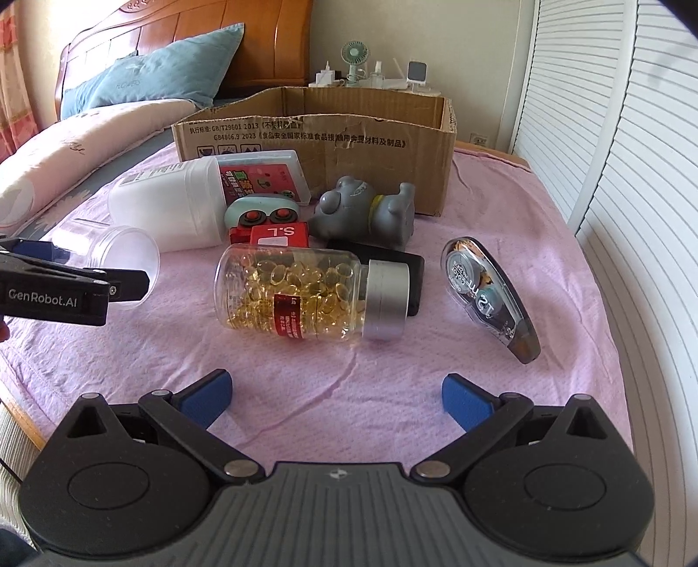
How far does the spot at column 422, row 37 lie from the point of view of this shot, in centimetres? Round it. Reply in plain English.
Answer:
From the viewpoint of this photo, the spot at column 422, row 37 is 93 centimetres away.
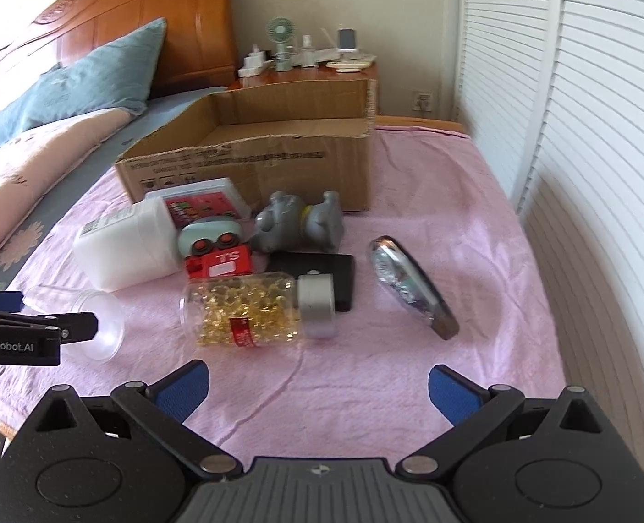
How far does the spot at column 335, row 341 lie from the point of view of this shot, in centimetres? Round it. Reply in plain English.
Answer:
From the viewpoint of this photo, the spot at column 335, row 341 is 22 centimetres away.
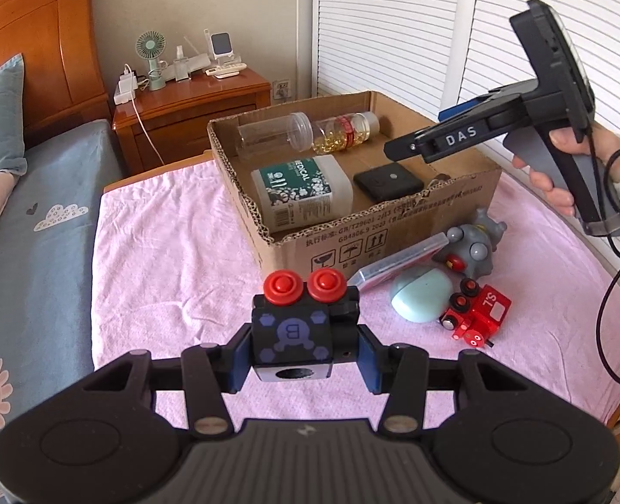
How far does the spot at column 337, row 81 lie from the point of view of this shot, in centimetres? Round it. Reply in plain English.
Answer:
From the viewpoint of this photo, the spot at column 337, row 81 is 113 centimetres away.
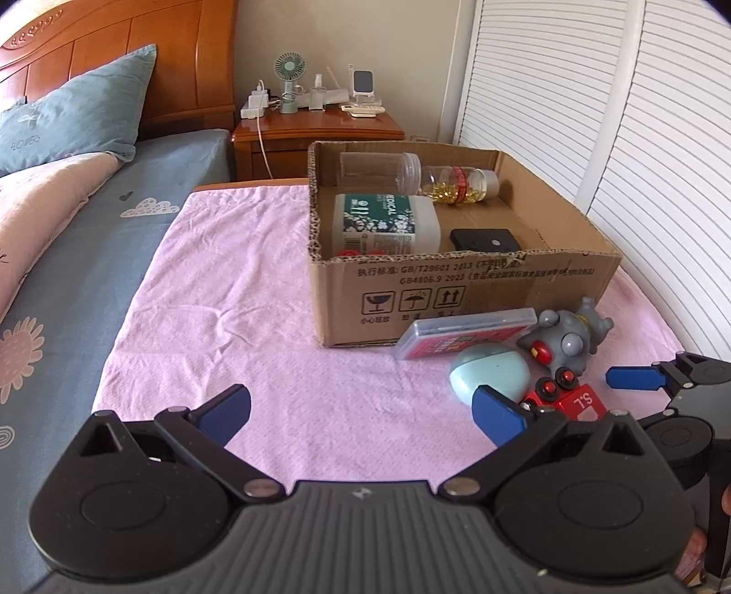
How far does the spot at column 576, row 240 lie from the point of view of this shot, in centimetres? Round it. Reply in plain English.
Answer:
From the viewpoint of this photo, the spot at column 576, row 240 is 28 centimetres away.
